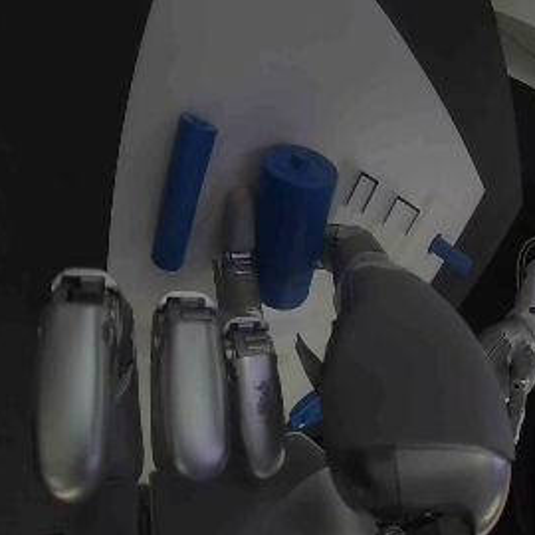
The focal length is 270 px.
How wide is the thick blue cylinder at (292,218), so I know how far to open the claw?
1) 3.0cm
2) 5.9cm
3) 1.6cm
1) 3.0cm
what is distance of the thin blue rod at (183,187) to the camera
1) 13.4cm
2) 8.8cm
3) 20.3cm
2) 8.8cm
Need depth of the thick blue cylinder at (292,218) from the camera.
1) 10.4cm
2) 5.0cm
1) 10.4cm
